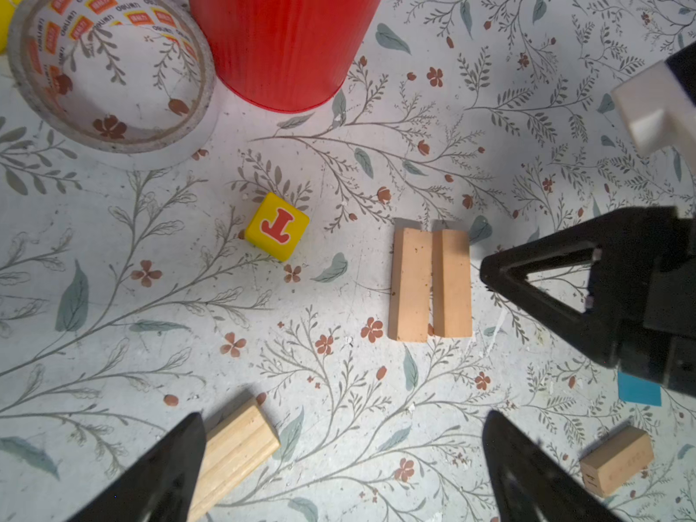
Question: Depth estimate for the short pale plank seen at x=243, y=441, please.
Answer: 16.6 cm.

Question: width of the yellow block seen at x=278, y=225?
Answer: 2.9 cm.

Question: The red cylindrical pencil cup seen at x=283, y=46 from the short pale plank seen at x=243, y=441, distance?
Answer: 19.9 cm.

